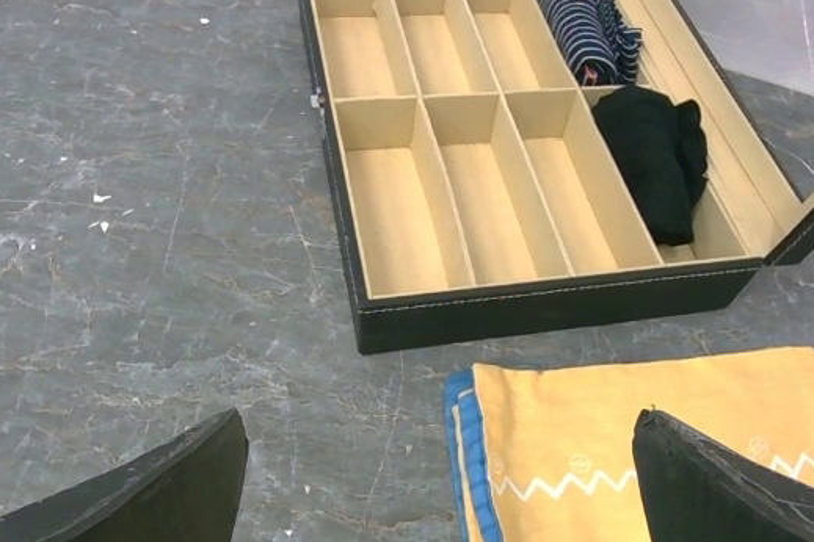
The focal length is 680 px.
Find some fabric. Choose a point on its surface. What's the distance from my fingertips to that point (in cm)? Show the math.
Where the fingertips would meet: pixel (439, 424), depth ≈ 15.0 cm
Fabric: pixel (651, 127), depth ≈ 43.5 cm
Forward = object depth - fingertip depth = 43.5 - 15.0 = 28.5 cm
Right of the fingertips ≈ 13.3 cm
Down from the fingertips ≈ -15.9 cm
Total distance = √(forward² + right² + down²) = √(28.5² + 13.3² + (-15.9)²) = 35.2 cm
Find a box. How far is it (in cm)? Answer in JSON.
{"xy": [497, 245], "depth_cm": 44.9}
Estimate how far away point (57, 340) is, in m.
0.382
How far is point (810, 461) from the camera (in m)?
0.374
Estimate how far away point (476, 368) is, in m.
0.369
